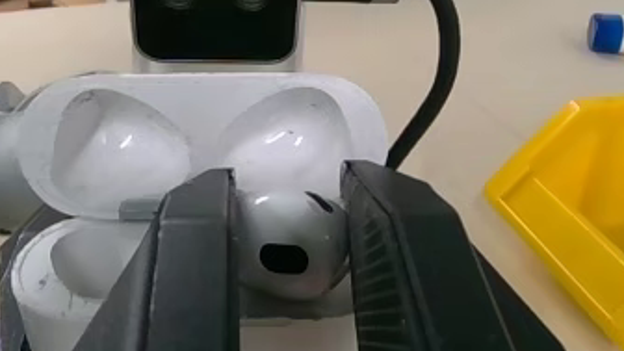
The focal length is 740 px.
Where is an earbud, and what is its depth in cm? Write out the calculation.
Location: (292, 253)
Opposite edges: (293, 192), (293, 298)
Size in the image = 298 - 192 = 106 px
Physical size ≈ 1.5 cm
Depth = focal length * physical size / size in the image = 740 * 1.5 / 106 = 10.5 cm
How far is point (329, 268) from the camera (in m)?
0.10
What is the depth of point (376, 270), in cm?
7.7
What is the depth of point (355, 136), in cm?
12.1
